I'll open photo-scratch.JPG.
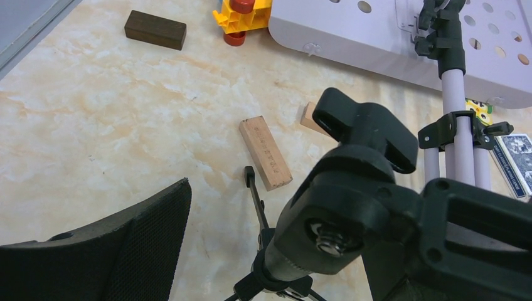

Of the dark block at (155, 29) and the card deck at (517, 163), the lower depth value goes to the dark block.
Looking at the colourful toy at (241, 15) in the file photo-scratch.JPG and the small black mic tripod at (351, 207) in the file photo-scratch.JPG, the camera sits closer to the small black mic tripod.
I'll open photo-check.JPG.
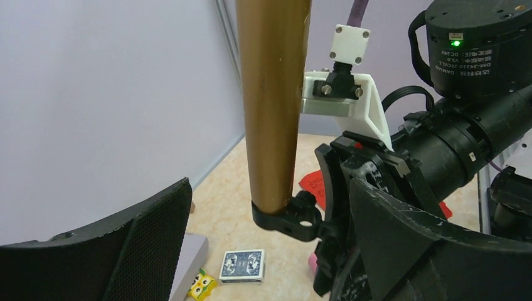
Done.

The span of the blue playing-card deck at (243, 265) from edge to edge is 0.06 m.
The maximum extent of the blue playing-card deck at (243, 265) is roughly 0.09 m.
